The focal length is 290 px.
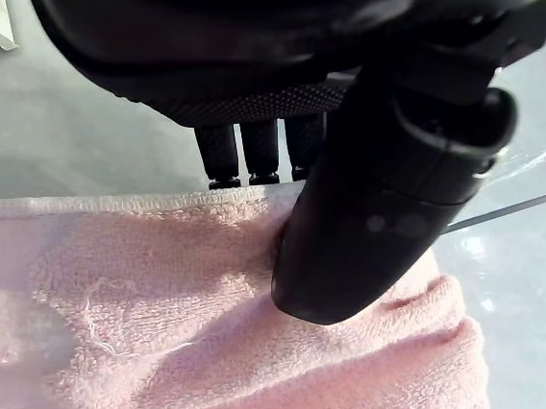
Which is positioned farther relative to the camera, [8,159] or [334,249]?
[8,159]

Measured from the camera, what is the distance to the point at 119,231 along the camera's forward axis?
103 mm

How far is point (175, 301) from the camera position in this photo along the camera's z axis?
3.99 inches

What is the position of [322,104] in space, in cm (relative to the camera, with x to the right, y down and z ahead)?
(1.3, -2.6, 7.5)

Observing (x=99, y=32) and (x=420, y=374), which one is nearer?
(x=99, y=32)

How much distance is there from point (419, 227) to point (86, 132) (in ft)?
0.829

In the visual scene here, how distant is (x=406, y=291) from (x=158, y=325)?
0.315ft

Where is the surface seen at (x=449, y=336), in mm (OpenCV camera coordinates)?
(76, 57, 121)

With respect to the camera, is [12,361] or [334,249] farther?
[12,361]

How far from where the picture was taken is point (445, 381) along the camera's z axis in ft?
0.375

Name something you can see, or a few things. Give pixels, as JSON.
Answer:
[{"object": "pink towel", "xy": [204, 361]}]

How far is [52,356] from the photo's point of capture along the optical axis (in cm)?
11.1

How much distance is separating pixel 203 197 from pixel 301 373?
0.260 ft

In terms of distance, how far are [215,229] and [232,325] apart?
3.8 cm

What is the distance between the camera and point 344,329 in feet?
0.370

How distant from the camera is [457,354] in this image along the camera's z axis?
11.8 cm

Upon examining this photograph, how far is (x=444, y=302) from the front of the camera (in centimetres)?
12.1

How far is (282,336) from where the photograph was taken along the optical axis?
0.110 metres
